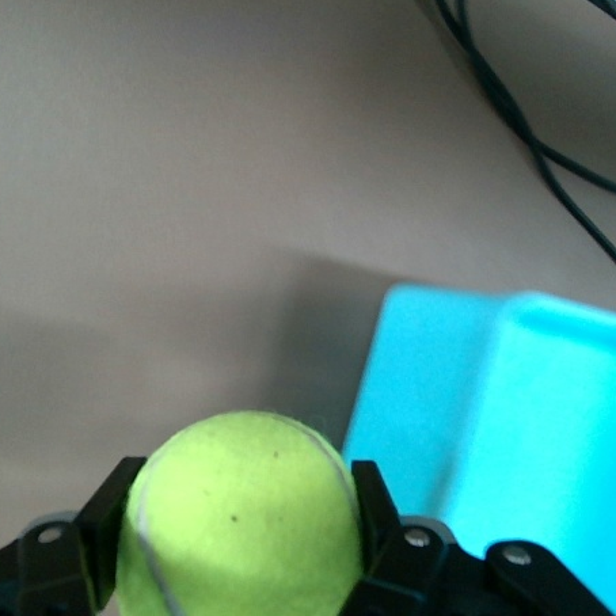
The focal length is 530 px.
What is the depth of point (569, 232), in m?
0.303
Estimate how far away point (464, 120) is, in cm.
27.3
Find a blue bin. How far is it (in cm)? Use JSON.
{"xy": [547, 419], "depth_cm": 31.5}
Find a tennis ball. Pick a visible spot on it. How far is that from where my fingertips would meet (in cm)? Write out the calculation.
Where the fingertips would meet: at (252, 483), depth ≈ 16.4 cm
Tennis ball: at (239, 527), depth ≈ 11.9 cm
Forward = object depth - fingertip depth = 11.9 - 16.4 = -4.5 cm
Right of the fingertips ≈ 0.0 cm
Down from the fingertips ≈ -0.6 cm
Total distance = sqrt(forward^2 + right^2 + down^2) = sqrt((-4.5)^2 + 0.0^2 + (-0.6)^2) = 4.5 cm
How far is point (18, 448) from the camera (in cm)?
21.4
